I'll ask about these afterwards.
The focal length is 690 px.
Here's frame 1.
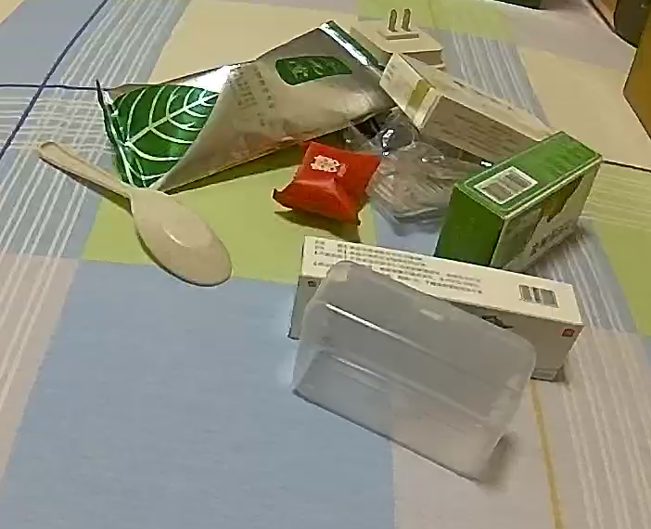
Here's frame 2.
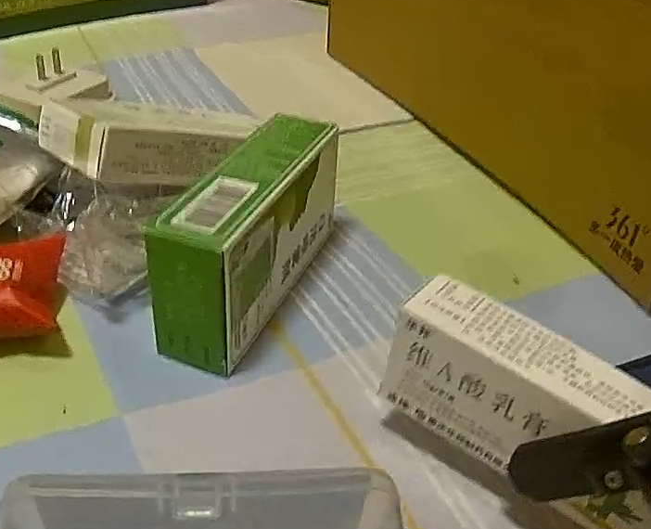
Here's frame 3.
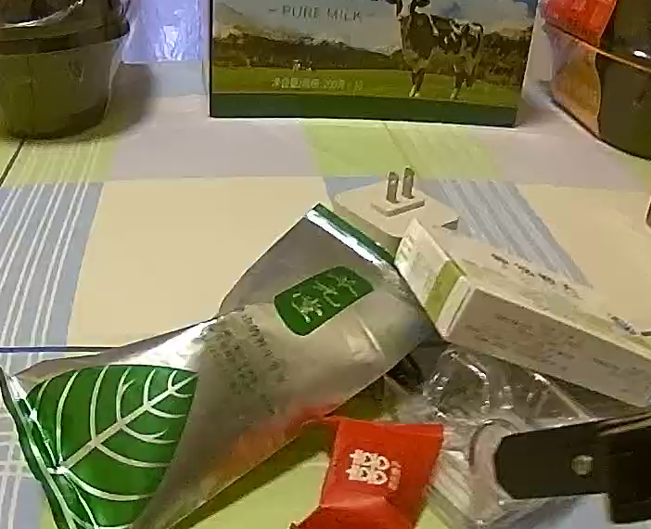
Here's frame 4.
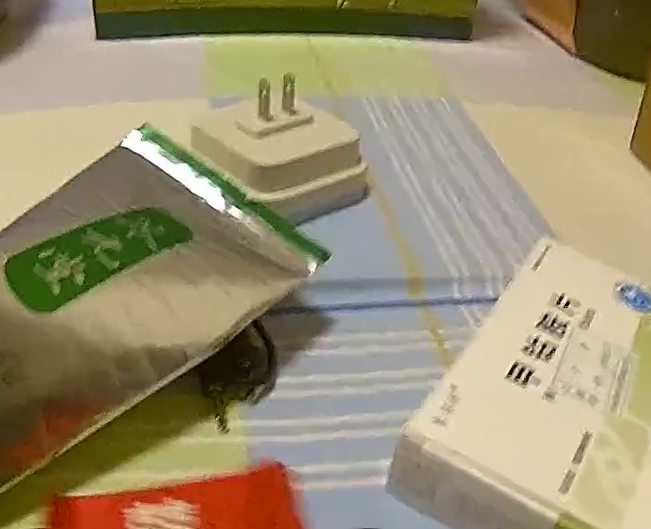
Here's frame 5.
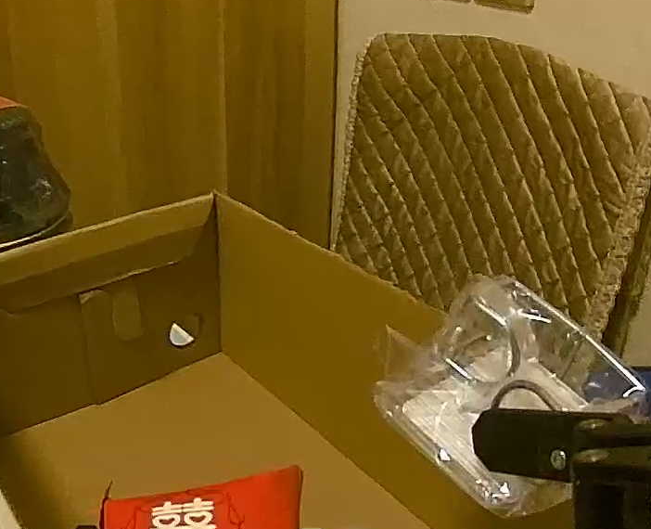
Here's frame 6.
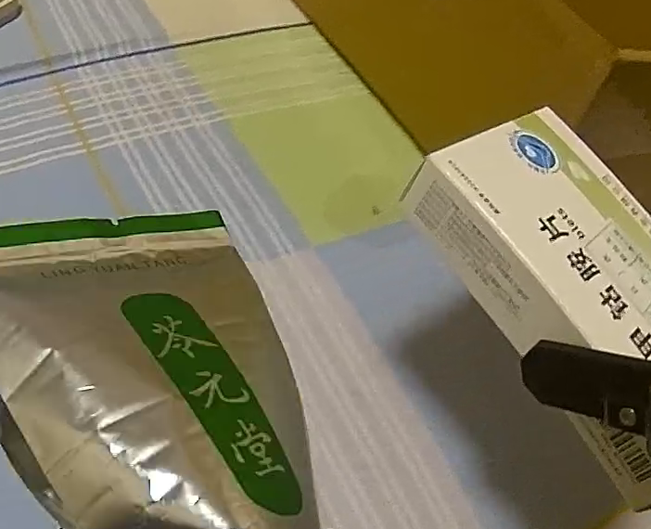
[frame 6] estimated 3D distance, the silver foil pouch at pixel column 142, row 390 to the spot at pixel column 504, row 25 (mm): 248
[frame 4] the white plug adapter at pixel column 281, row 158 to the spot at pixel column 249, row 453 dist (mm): 120
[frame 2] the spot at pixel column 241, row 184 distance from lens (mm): 249
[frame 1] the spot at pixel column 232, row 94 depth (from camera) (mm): 375
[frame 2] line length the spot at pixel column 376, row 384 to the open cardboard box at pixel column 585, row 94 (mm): 175
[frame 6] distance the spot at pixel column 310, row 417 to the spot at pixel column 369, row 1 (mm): 246
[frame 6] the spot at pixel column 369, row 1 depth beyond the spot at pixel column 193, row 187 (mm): 54
